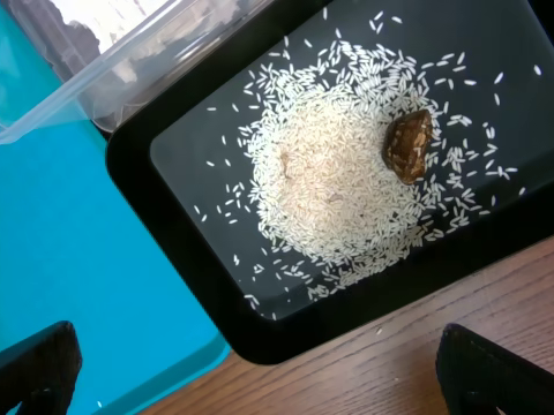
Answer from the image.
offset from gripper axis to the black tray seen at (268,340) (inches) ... 0.3 right, 5.2 down
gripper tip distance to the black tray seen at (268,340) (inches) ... 7.5
